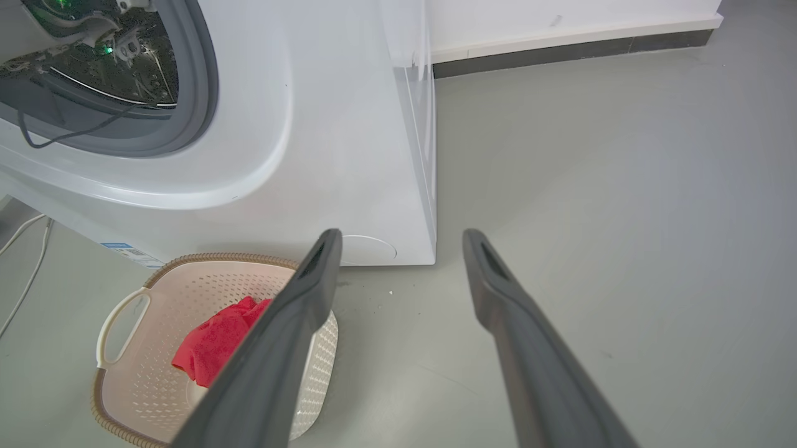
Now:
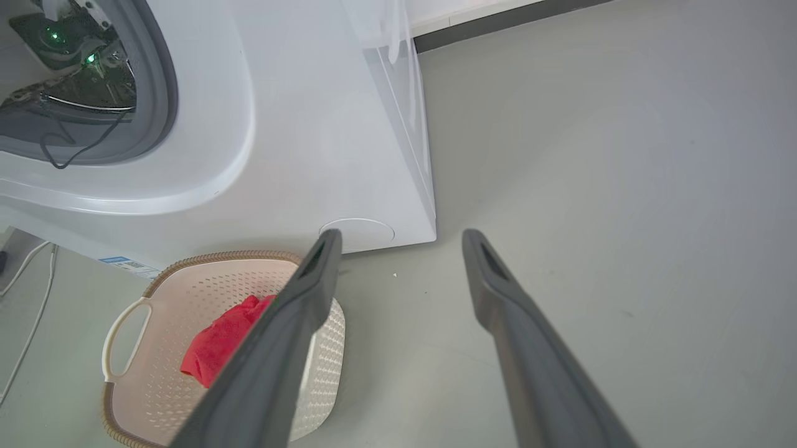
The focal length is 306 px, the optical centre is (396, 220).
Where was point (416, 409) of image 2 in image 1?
[400, 427]
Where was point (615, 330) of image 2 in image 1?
[597, 369]
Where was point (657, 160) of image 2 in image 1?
[650, 212]
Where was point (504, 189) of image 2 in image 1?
[504, 221]
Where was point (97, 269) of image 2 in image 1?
[92, 250]
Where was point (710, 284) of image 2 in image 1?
[689, 335]
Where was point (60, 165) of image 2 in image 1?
[84, 151]
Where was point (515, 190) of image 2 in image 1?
[515, 224]
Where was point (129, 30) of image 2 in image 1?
[185, 43]
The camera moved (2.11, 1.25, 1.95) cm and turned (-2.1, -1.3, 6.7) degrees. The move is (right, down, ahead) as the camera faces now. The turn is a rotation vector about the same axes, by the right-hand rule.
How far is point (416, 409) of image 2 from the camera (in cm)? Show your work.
Match in image 1: (400, 427)
Lens distortion: small
Without the rotation = (400, 427) rotated by (2.1, 1.3, -6.7) degrees = (430, 409)
Shift in x = 430 - 416 = 14 px
Pixels from centre = 430 - 396 = 34 px
Depth = (focal length × move right - pixels from centre × move ahead) / shift = (306 × 2.11 - 34 × 1.95) / 14 = (645.66 - 66.3) / 14 = 579.36 / 14 = 41.4 cm
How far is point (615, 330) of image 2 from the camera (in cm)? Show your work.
Match in image 1: (597, 369)
Lens distortion: small
Without the rotation = (597, 369) rotated by (2.1, 1.3, -6.7) degrees = (619, 333)
Shift in x = 619 - 615 = 4 px, too small to triangulate
Depth by eye ≈ 40.2 cm
